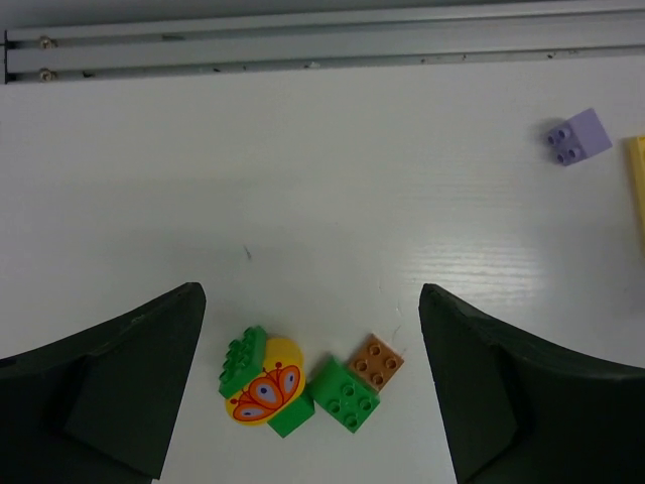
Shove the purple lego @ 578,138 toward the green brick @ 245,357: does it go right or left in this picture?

Left.

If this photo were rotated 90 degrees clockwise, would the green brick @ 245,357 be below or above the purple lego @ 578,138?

Above.

